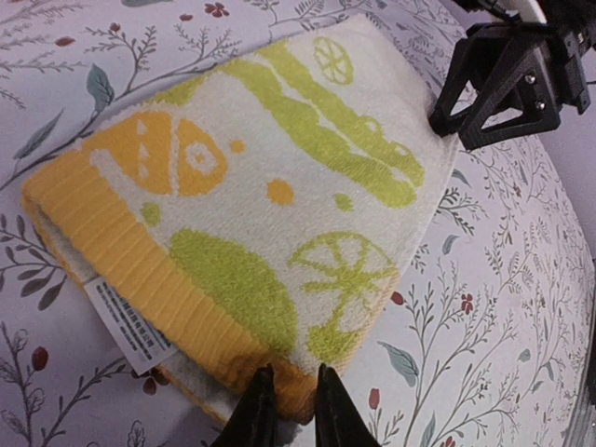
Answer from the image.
Please report the distance between the lens and the spot at pixel (267, 124). Roughly is fine. 12 cm
Give me the depth of the spot at pixel (356, 135). Roughly is fine. 15 cm
Please compute the straight-line distance between the spot at pixel (288, 155) and the spot at pixel (551, 182). Roughly is fine. 46 cm
